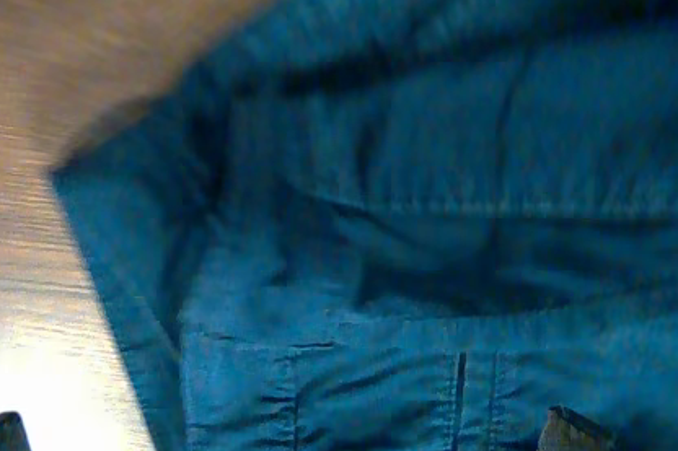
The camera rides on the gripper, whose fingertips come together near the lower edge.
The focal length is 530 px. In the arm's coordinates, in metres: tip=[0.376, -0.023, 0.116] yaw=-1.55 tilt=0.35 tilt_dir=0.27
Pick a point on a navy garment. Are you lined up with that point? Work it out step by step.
Navy garment: at (440, 223)
Where the gripper would land: (311, 307)
Offset right in the picture ~ 0.049 m
Offset up in the picture ~ 0.032 m
Picture right, in the arm's axes = (cos(yaw), sin(yaw)) = (cos(-1.55), sin(-1.55)) = (0.021, -1.000)
Picture up, in the arm's axes = (-sin(yaw), cos(yaw)) = (1.000, 0.021)
Move = offset right * picture right + offset up * picture up = 0.049 * (0.021, -1.000) + 0.032 * (1.000, 0.021) = (0.033, -0.048) m
New position = tip + move = (0.376, -0.023) + (0.033, -0.048) = (0.409, -0.071) m
Length of the move = sqrt(0.033**2 + (-0.048)**2) = 0.058 m
Lined up (within 0.02 m)? 0.058 >= 0.02, so no
